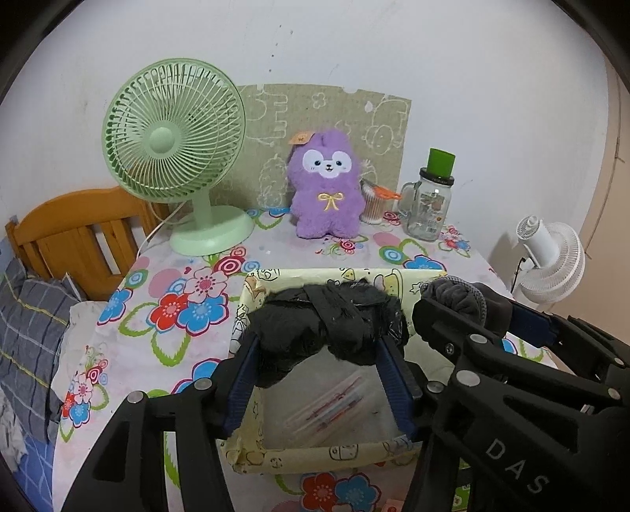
[request] Does a leftward nudge carry the green fan toward the centre or away from the centre of the image?
A: away from the centre
B: toward the centre
[reply] A
[request] If this photo were mirrored horizontally, which would appear on the left, the purple plush or the green fan?
A: the purple plush
B: the green fan
[reply] A
[request] If the green fan were picked up and set down right beside the purple plush, would it have moved mostly away from the camera or toward the camera?
A: away from the camera
B: toward the camera
[reply] A
[request] If the camera were focused on the purple plush, would switching to the green fan mean focusing farther away?
A: no
B: yes
[reply] A
